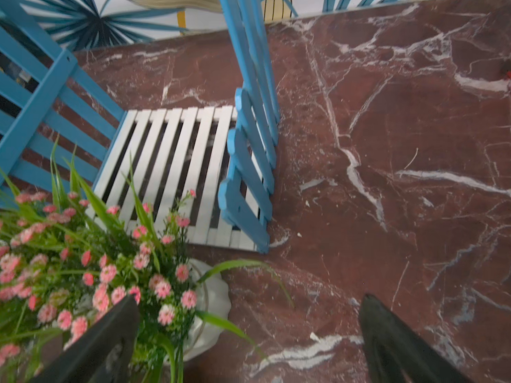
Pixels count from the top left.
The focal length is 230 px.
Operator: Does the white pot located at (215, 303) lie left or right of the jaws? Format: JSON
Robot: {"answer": "left"}
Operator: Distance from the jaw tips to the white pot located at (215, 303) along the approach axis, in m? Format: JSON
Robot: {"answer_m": 0.10}
